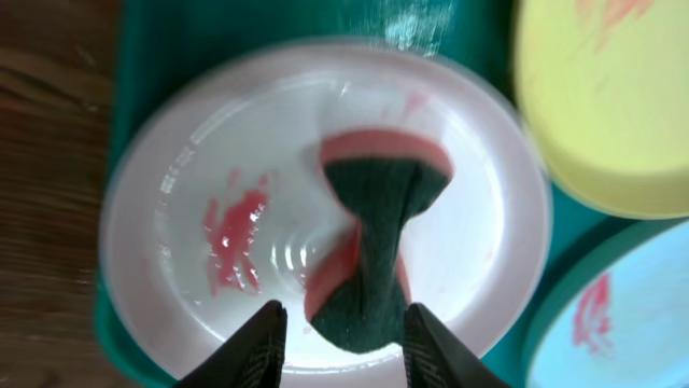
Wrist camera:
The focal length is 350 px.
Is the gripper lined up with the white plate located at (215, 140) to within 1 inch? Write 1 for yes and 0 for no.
0
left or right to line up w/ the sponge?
right
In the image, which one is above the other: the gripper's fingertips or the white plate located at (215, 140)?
the white plate located at (215, 140)
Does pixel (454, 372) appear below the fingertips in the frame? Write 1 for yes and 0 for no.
1
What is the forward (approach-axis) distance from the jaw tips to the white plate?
2.4 inches
